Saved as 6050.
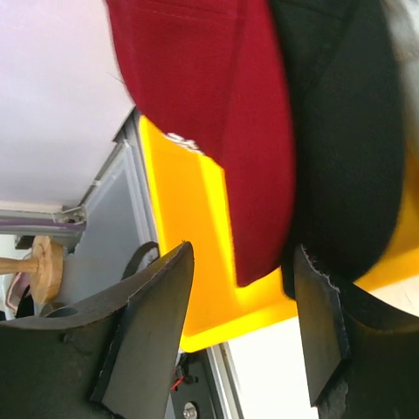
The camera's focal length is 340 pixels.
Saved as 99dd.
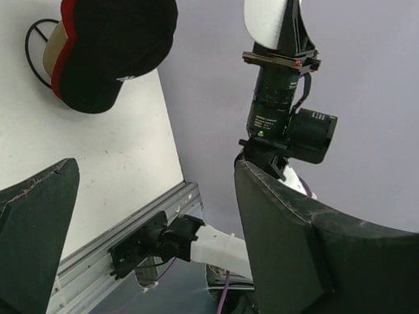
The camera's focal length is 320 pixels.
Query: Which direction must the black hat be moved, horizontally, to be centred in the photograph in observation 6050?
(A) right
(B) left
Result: (B)
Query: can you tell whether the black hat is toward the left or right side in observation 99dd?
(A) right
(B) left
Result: (B)
